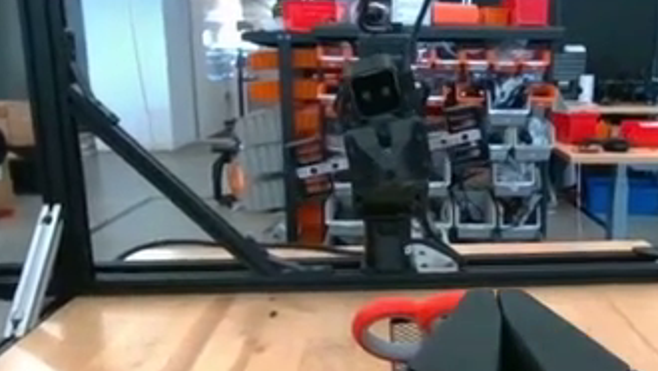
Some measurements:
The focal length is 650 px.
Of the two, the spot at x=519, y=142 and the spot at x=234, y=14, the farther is the spot at x=234, y=14.
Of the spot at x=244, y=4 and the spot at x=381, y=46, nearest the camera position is the spot at x=381, y=46.
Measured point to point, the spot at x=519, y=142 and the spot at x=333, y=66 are 2 feet apart.
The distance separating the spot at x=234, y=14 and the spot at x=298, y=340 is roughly 15 feet.
